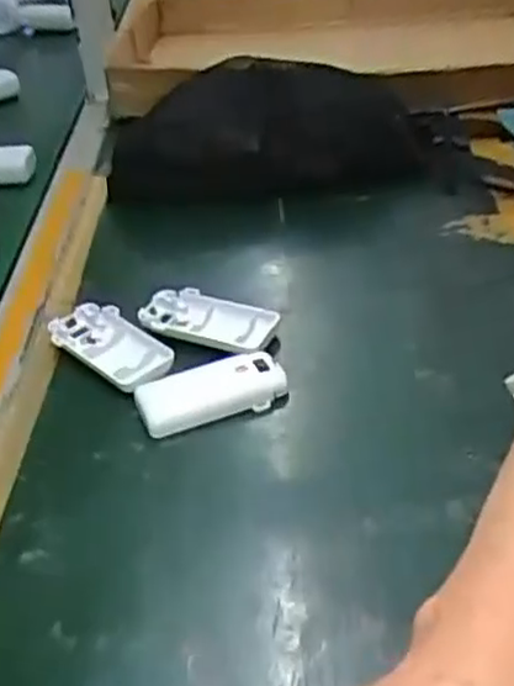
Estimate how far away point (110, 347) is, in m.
0.558
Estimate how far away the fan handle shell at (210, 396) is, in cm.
51.5
